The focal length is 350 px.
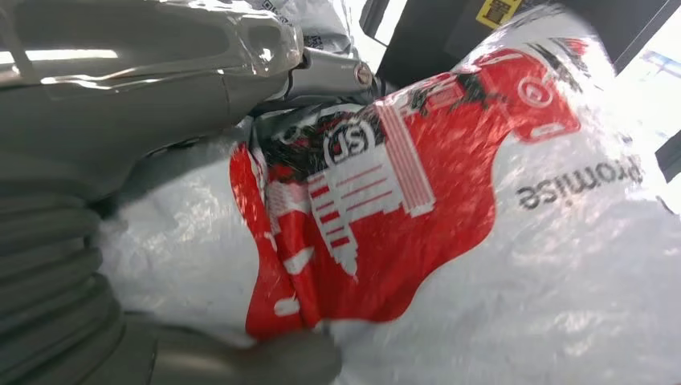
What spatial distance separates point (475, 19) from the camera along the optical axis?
0.224 meters

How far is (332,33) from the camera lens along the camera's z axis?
0.735 feet

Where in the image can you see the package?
(450, 217)

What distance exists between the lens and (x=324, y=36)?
0.225 metres
